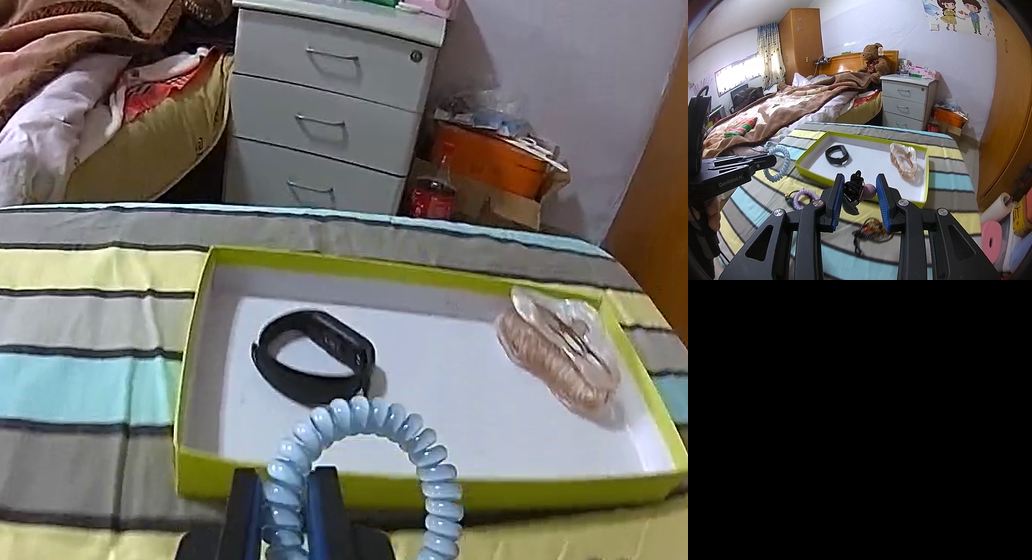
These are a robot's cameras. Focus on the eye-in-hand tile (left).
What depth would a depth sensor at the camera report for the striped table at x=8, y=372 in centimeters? about 24.6 centimetres
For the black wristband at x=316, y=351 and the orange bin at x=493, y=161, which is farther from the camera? the orange bin
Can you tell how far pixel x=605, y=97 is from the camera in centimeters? about 132.2 centimetres
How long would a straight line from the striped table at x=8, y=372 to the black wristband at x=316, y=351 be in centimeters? about 17.4 centimetres
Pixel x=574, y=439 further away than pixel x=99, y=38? no
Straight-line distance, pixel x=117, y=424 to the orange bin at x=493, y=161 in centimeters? about 118.3 centimetres
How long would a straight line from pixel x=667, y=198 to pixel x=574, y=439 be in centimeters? about 107.6 centimetres
